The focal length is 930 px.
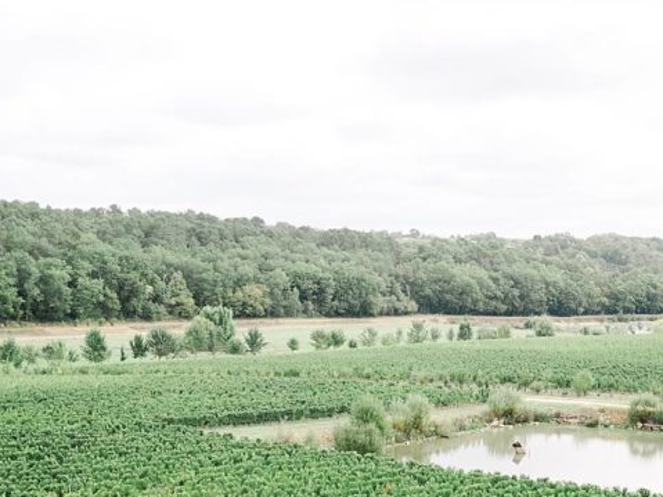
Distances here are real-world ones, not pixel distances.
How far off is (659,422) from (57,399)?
1471 inches

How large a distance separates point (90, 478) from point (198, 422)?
58.0 ft

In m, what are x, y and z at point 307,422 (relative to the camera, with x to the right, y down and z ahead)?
(-1.31, 10.48, 56.40)

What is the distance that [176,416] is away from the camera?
53.0 m

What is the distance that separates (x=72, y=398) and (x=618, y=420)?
113 feet

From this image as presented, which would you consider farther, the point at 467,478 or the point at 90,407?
the point at 90,407

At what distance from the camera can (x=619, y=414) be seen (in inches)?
2344

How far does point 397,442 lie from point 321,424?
5374 millimetres

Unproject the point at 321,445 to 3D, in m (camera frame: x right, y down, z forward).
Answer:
(-0.41, 10.11, 48.20)

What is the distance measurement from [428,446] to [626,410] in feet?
53.8

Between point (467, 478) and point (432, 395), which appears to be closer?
point (467, 478)

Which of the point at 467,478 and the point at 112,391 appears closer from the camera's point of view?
the point at 467,478

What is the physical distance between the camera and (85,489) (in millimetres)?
34010

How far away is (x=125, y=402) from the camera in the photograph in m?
58.5

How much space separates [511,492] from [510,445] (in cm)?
2040

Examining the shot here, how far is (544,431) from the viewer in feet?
187

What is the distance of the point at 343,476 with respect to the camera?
35.4 metres

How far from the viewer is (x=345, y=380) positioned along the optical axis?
239 feet

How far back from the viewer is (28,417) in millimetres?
51020

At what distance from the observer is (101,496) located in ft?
107

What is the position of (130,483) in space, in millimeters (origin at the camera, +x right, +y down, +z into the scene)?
(-7212, 8588, 34965)
